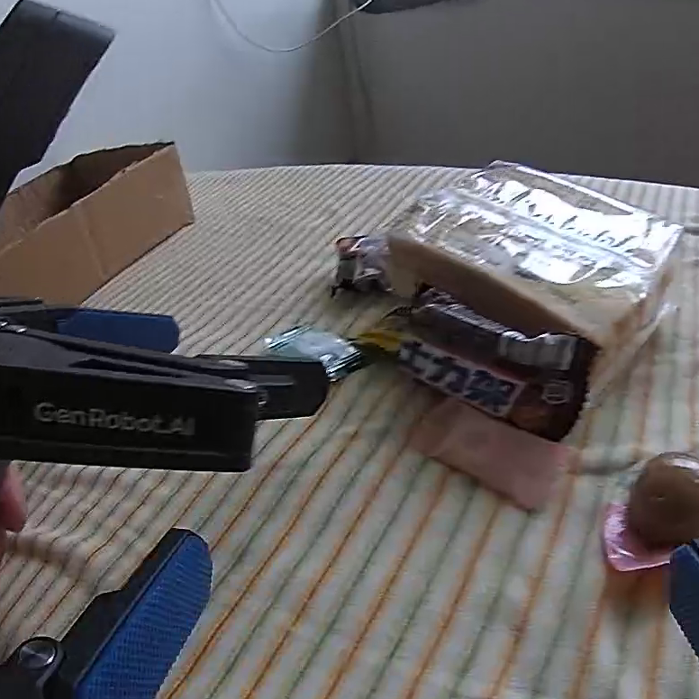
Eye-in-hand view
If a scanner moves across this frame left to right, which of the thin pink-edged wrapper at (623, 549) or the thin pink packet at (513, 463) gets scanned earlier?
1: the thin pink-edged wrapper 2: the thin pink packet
2
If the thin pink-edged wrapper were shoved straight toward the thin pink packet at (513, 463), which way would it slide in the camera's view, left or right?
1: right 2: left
2
